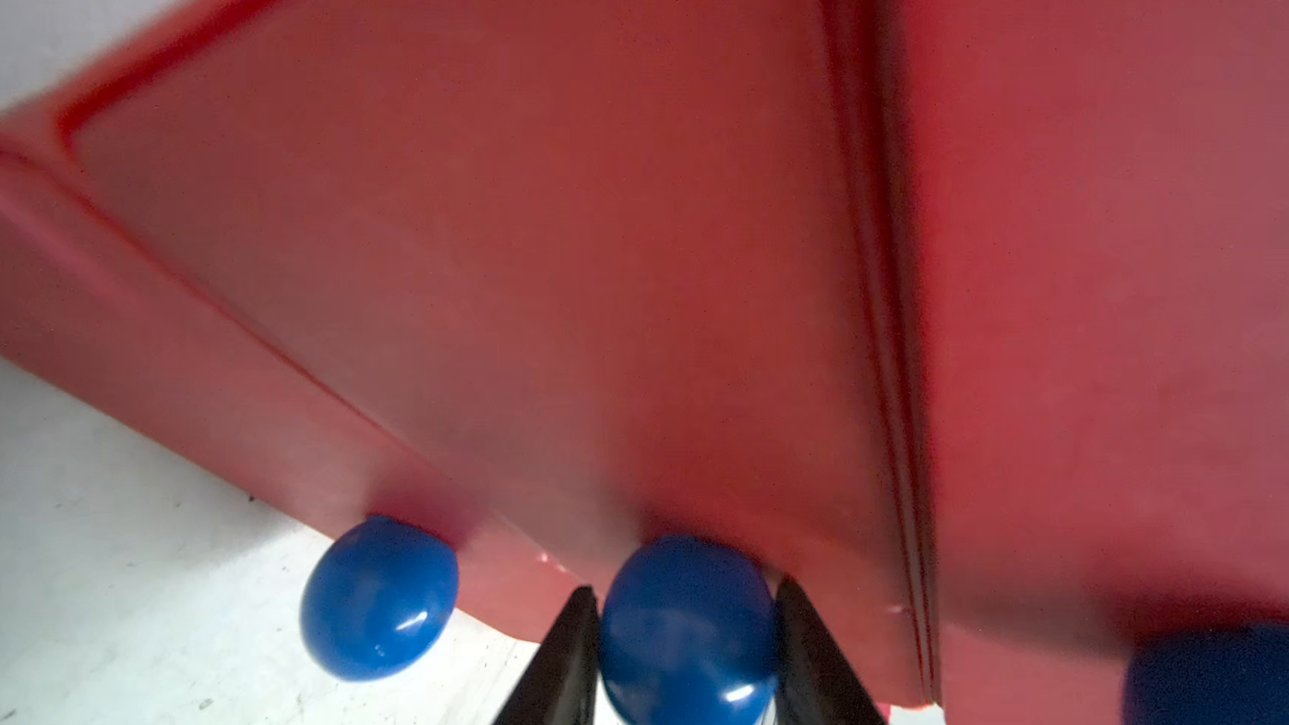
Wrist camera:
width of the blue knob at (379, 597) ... 1 inch
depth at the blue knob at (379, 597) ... 4 inches
